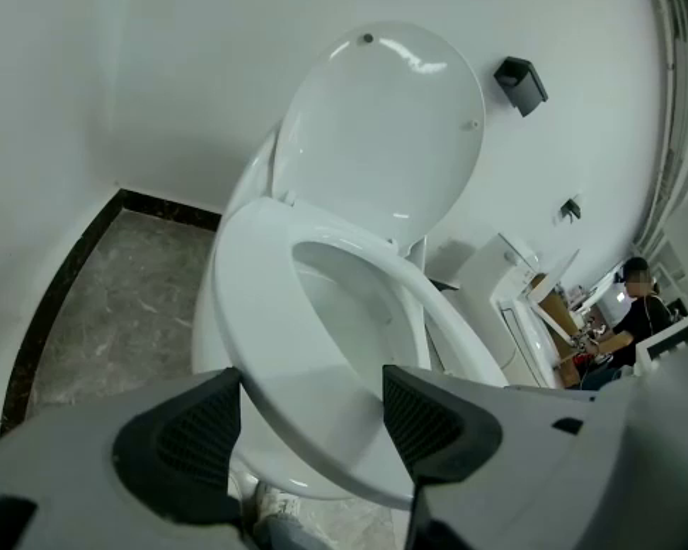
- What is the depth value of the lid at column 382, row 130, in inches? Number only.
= 12.9
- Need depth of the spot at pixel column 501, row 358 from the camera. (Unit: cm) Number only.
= 78.7
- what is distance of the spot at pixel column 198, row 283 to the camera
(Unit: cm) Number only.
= 58.6
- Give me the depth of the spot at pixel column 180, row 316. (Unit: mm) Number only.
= 499
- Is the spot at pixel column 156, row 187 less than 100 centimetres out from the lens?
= Yes.
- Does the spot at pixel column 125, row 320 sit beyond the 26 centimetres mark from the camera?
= Yes.
